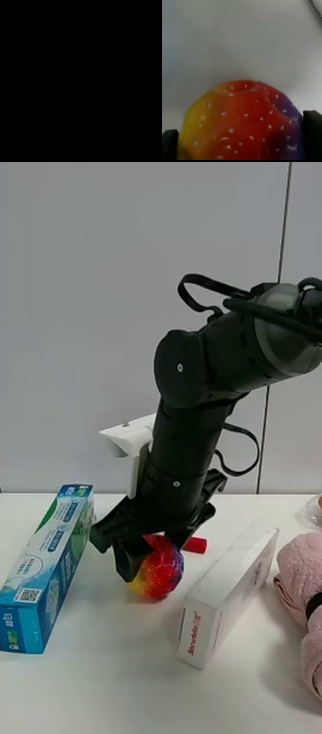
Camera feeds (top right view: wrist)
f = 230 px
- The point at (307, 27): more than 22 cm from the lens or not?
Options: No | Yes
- No
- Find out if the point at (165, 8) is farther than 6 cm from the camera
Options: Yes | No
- Yes
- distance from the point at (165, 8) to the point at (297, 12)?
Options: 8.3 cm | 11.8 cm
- 8.3 cm
